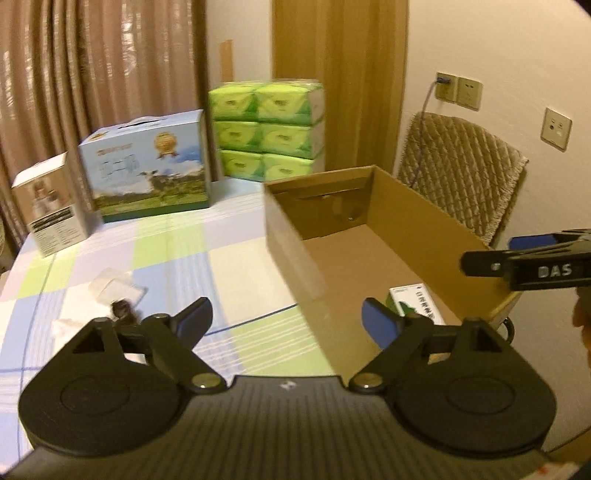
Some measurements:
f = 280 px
The surface at (454, 221) sits 32.6 centimetres from the camera.
Measured from the camera, the surface at (371, 372) is 6.4 centimetres away.
distance from the surface at (371, 372) to the surface at (176, 74) is roughly 149.2 centimetres
Between the surface at (176, 74) and the surface at (148, 238), the nearer to the camera turns out to be the surface at (148, 238).
Measured in 3D, the distance from the surface at (192, 257) to the surface at (239, 31) is 75.0 centimetres.
In camera coordinates, the surface at (192, 257) has a depth of 46.8 centimetres.
